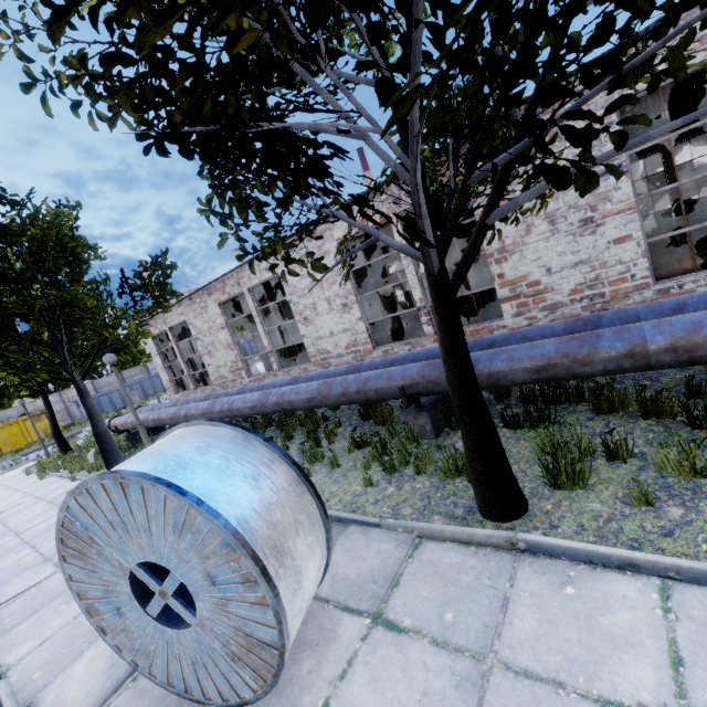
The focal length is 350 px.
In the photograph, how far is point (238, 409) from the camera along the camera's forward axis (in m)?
9.01

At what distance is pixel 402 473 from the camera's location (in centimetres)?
527

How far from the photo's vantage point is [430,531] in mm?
3740

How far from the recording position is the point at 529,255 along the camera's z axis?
7285mm

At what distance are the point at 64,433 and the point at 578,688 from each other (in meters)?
37.4

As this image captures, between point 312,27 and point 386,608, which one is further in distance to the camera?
point 386,608

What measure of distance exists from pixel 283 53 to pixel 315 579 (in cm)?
419

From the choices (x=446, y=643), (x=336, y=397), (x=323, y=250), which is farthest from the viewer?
(x=323, y=250)

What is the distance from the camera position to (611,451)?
13.0ft

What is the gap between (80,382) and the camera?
33.3 feet

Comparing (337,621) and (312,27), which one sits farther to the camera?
(337,621)

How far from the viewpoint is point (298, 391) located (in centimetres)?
761

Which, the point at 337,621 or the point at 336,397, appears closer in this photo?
the point at 337,621

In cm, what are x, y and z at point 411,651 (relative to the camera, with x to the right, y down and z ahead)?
(44, 227, 270)

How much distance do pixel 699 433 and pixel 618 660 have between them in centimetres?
298

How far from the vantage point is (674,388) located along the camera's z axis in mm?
5004

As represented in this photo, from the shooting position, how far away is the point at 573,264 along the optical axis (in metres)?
6.91

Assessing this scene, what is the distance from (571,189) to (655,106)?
15.1ft

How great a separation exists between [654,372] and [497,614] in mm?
4986

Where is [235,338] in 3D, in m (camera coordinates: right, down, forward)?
(-4.65, -0.59, 13.97)

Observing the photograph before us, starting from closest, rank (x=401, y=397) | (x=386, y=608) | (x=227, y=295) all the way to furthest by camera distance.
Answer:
(x=386, y=608)
(x=401, y=397)
(x=227, y=295)

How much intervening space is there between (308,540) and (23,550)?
27.8 feet

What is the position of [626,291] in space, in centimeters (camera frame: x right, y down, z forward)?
(509, -116, 658)
